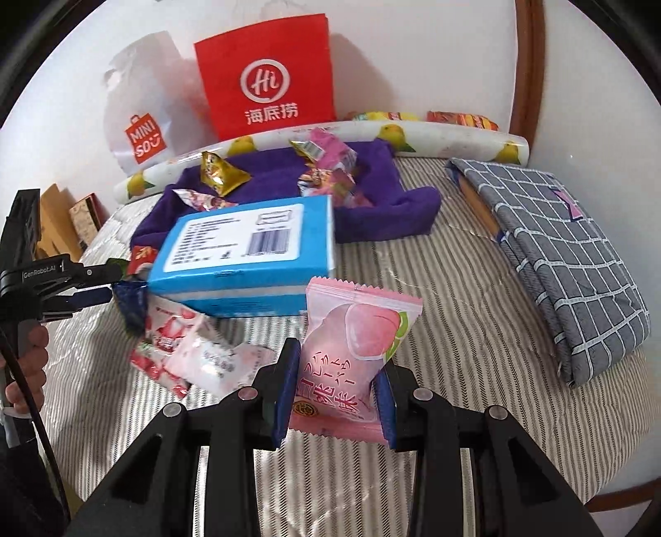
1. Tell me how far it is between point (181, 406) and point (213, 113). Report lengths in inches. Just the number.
19.1
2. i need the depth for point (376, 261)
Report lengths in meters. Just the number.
0.240
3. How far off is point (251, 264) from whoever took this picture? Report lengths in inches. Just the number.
6.5
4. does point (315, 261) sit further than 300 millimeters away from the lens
nope
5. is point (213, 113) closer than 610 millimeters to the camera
yep
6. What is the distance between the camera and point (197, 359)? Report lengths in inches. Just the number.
6.1
